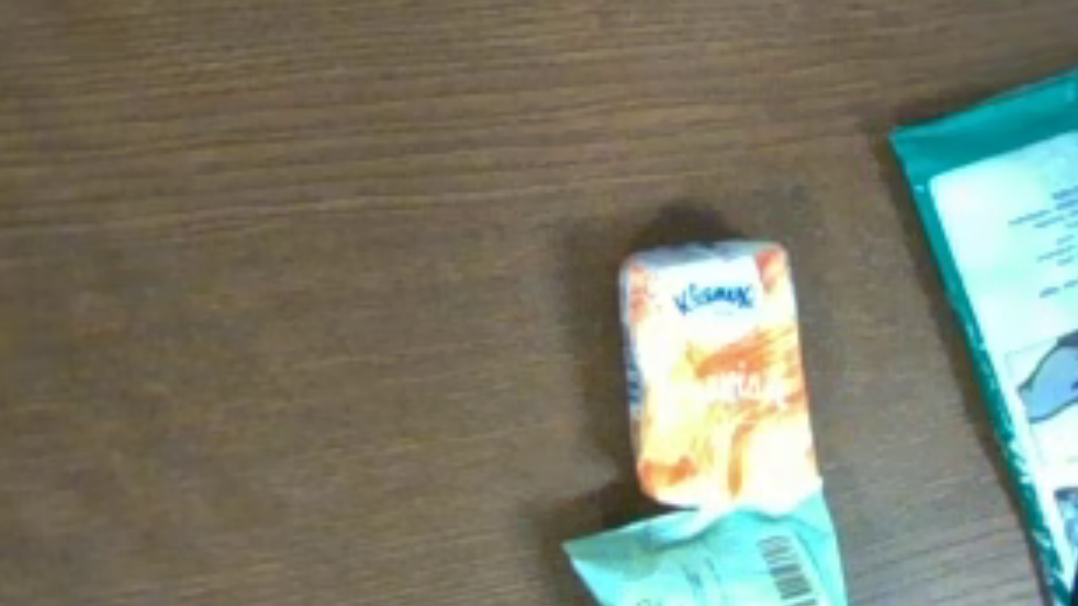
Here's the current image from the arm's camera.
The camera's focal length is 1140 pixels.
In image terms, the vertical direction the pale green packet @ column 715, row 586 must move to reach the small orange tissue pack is up.
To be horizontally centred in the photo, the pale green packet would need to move left.
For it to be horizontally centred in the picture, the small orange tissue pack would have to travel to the left.
